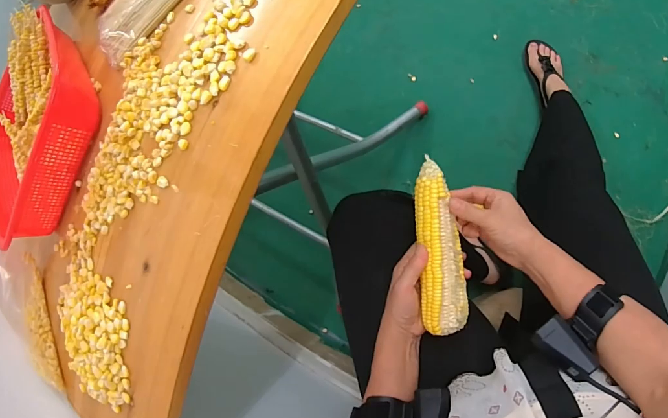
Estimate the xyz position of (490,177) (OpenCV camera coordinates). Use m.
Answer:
(0.380, -0.079, 0.918)

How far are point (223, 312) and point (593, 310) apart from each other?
2.625 ft

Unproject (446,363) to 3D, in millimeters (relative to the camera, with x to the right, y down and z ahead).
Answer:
(132, 192, 453)

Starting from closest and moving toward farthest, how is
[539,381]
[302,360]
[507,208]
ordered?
[539,381] < [507,208] < [302,360]

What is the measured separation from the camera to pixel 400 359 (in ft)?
1.36

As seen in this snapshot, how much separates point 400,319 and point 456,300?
6.7 centimetres

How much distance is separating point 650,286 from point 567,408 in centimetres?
25.2

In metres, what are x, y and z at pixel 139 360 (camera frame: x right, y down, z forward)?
(-0.197, 0.142, 0.335)

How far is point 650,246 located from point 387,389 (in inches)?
31.13

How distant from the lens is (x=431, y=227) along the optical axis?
1.380ft

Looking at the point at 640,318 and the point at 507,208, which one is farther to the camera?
the point at 507,208

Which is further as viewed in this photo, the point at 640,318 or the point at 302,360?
the point at 302,360

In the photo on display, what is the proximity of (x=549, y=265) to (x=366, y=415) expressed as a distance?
248 millimetres

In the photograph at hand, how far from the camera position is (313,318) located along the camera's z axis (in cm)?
104.7

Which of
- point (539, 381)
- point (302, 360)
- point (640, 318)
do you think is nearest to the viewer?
point (640, 318)

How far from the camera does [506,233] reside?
0.39m

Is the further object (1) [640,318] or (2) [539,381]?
(2) [539,381]

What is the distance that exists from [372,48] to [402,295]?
0.84 m

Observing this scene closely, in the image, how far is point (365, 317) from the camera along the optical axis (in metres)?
0.53

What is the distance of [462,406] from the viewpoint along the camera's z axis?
0.35 m

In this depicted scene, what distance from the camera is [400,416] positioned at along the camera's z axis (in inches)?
14.56

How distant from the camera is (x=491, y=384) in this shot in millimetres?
362

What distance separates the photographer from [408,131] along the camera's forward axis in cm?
101.2
